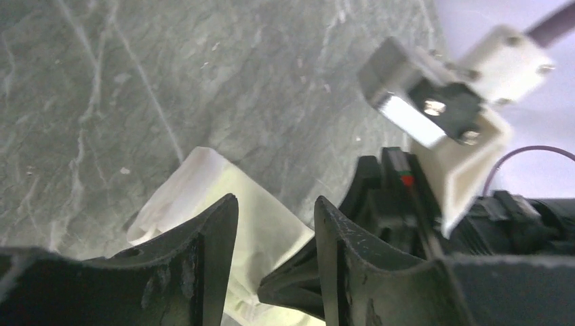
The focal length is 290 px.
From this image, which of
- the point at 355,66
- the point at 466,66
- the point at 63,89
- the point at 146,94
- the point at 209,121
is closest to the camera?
the point at 466,66

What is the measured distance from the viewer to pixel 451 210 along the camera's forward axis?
11.7 cm

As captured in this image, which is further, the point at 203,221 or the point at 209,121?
the point at 209,121

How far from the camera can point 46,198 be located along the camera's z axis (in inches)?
5.93

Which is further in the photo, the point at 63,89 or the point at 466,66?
the point at 63,89

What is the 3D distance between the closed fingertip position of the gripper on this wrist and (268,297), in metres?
0.08

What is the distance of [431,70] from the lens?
100 mm

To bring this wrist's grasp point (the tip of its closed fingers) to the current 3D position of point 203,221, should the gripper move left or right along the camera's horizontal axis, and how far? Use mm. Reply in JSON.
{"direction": "left", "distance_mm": 23}

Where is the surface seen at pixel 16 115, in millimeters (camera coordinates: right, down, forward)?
(-133, -24, 142)

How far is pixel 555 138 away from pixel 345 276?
2.085ft

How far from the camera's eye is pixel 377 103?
4.28 inches

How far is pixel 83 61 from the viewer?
0.518ft

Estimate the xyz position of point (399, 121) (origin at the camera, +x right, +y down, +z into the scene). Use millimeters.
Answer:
(43, -16, 111)

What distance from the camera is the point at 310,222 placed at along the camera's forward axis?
27.4cm

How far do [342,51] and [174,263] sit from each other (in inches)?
10.80

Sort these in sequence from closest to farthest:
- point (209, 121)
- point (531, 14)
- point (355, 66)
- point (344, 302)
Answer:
point (344, 302), point (209, 121), point (355, 66), point (531, 14)

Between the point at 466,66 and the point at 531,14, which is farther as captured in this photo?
the point at 531,14

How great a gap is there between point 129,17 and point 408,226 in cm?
18.9

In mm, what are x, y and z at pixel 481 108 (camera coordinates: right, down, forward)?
(69, -20, 103)

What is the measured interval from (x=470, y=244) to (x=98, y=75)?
0.21 m

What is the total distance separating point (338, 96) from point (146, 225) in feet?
0.68

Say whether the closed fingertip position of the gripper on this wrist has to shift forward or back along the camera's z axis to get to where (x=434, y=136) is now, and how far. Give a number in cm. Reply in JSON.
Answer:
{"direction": "back", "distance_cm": 3.7}

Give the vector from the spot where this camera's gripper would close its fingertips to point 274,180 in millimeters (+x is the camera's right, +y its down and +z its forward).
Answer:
(-4, -4, 95)

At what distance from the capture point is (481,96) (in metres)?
0.10

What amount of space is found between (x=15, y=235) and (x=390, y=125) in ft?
1.12

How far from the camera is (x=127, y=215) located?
0.18 metres

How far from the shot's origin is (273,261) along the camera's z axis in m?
0.22
